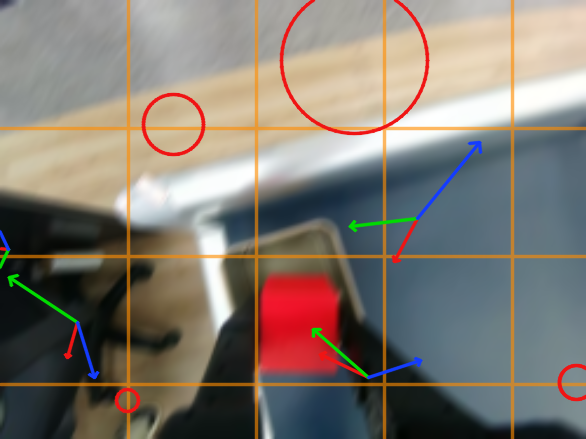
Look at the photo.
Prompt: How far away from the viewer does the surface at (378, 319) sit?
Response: 7.6 inches

